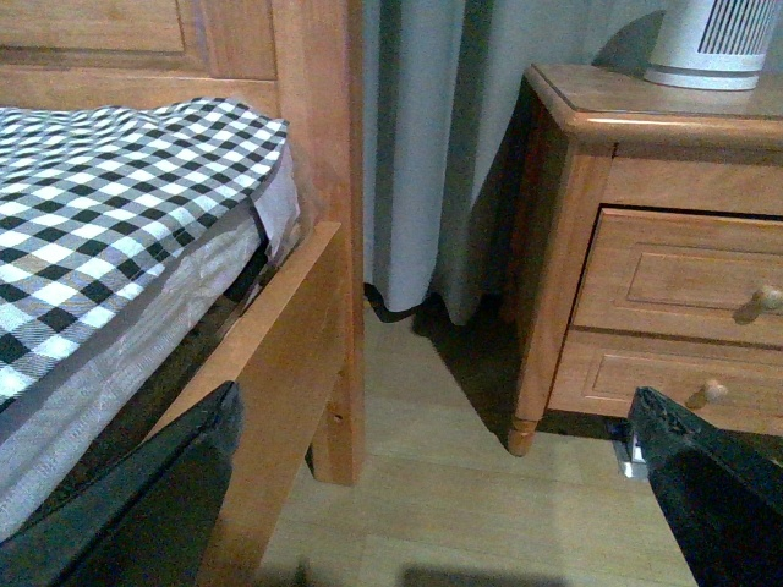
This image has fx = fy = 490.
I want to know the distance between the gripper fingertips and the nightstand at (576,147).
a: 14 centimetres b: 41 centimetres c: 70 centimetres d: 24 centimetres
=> b
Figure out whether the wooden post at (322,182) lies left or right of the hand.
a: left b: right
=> a
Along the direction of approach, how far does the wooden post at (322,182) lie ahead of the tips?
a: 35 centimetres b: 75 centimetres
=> a
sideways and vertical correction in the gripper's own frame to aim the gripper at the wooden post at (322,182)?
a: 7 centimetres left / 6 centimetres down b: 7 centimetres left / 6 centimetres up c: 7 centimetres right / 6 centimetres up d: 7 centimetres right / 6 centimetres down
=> a
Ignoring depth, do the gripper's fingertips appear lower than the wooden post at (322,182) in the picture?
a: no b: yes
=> b
